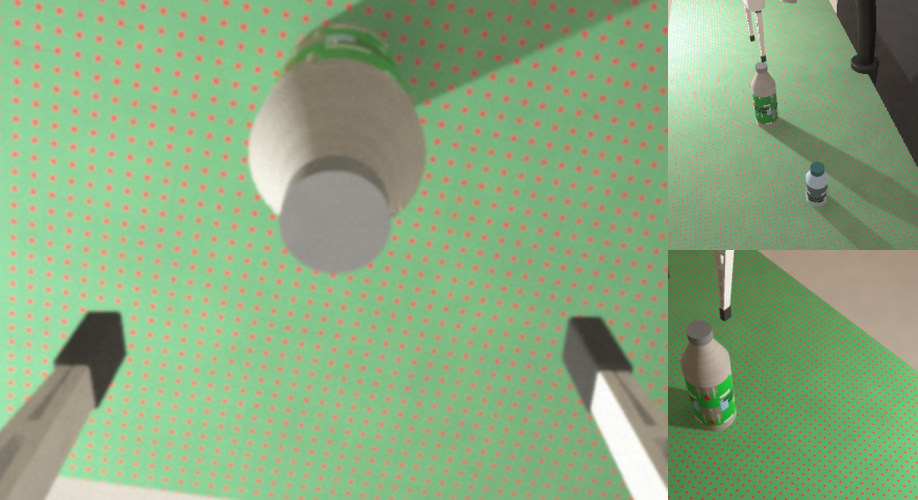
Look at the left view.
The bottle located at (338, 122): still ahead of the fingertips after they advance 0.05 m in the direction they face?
Yes.
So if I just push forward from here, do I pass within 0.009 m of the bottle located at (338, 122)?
No.
